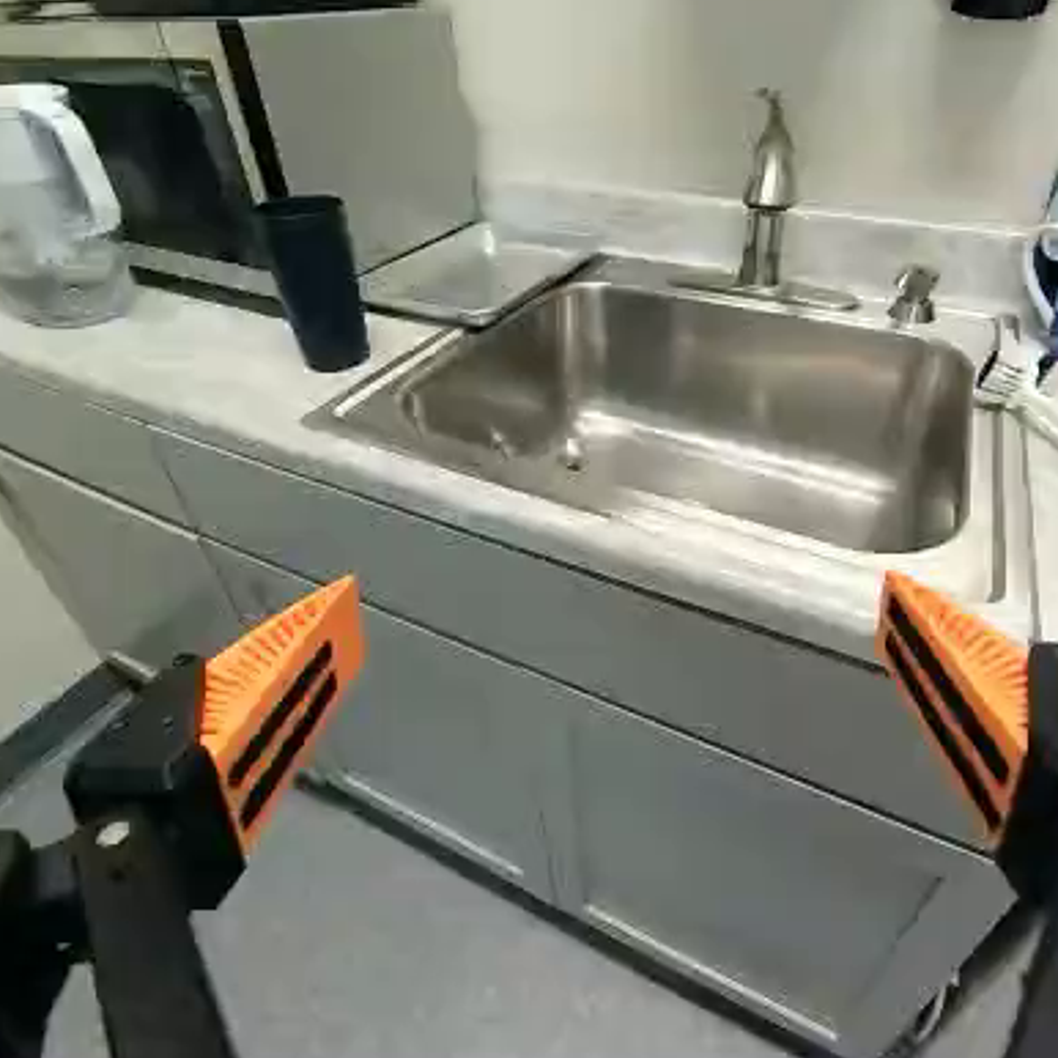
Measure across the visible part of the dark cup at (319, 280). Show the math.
Real size ≈ 7.3 cm
Edge pixels: (280, 293), (354, 270)
Size in the image = √((354 - 280)² + (293 - 270)²) = 77 px
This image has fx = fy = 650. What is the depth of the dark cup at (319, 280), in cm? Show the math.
Distance = focal length × real size / size in the image = 650 × 7.3 / 77 = 61.6 cm
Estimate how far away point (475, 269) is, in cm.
92.7
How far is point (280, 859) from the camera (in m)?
1.024
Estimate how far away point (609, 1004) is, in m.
0.874
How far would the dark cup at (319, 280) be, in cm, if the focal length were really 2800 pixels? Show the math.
Distance = focal length × real size / size in the image = 2800 × 7.3 / 77 = 265.5 cm
